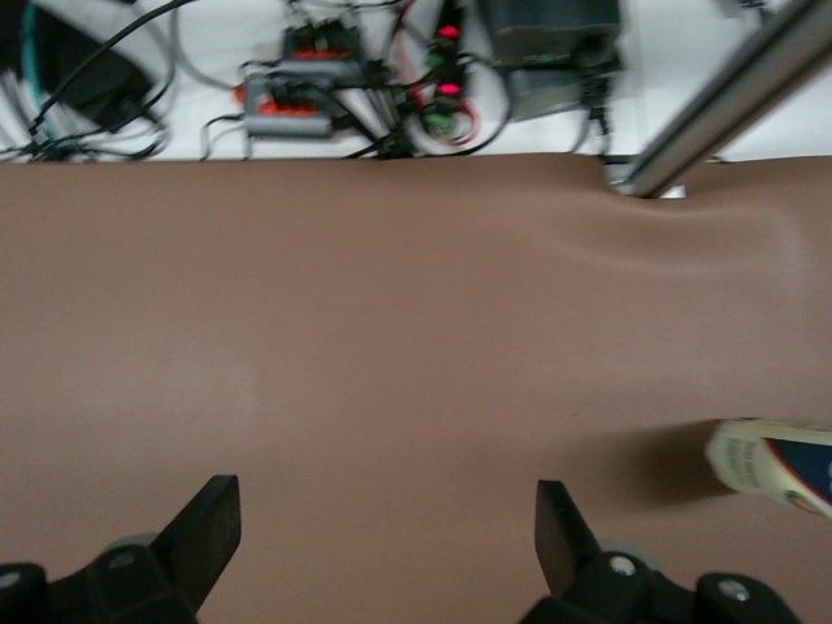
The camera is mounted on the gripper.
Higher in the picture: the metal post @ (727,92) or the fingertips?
the metal post @ (727,92)
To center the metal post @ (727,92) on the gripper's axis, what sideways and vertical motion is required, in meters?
right 0.231 meters, up 0.206 meters
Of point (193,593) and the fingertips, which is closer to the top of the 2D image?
the fingertips
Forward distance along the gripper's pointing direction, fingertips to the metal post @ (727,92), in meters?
0.214 meters
